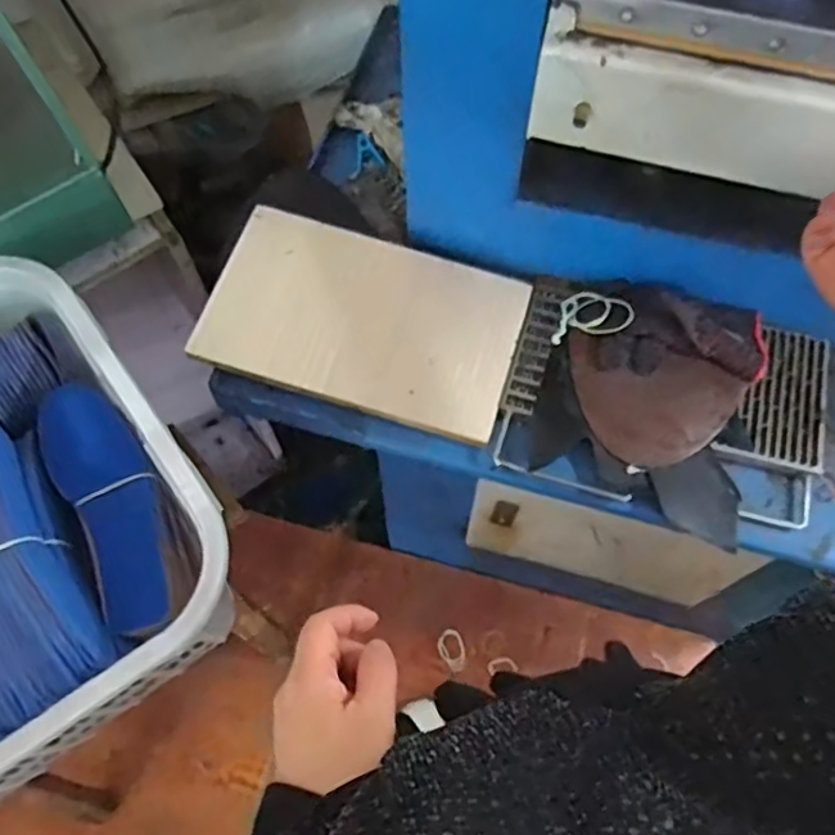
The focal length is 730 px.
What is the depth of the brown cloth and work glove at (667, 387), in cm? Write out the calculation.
Endpoints: (568, 361), (768, 361)
Real size ≈ 19.0 cm
Apparent size = 768 − 568 = 200 px
Depth = focal length × real size ÷ apparent size = 730 × 19.0 ÷ 200 = 69.3 cm
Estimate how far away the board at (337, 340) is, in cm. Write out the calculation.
Endpoints: (217, 281), (511, 366)
Real size ≈ 30.6 cm
Apparent size = √((511 − 217)² + (366 − 281)²) = 306 px
Depth = focal length × real size ÷ apparent size = 730 × 30.6 ÷ 306 = 73.0 cm
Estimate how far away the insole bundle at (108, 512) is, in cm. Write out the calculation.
Endpoints: (66, 383), (163, 628)
Real size ≈ 25.0 cm
Apparent size = √((163 − 66)² + (628 − 383)²) = 264 px
Depth = focal length × real size ÷ apparent size = 730 × 25.0 ÷ 264 = 69.1 cm
